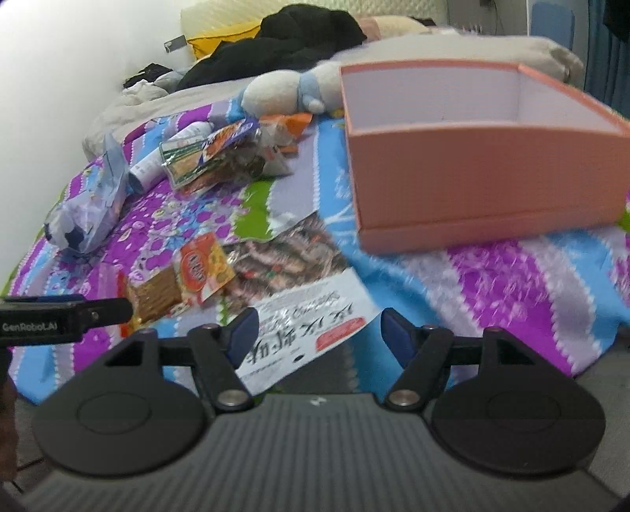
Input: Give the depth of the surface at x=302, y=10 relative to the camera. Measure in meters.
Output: around 0.797 m
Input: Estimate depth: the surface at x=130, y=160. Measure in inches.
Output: around 23.4 in
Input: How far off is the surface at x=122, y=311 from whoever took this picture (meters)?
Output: around 0.165 m
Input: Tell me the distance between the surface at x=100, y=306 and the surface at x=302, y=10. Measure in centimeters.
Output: around 108.5 cm
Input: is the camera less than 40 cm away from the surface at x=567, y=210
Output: yes
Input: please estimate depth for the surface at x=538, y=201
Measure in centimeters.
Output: around 21.2 cm
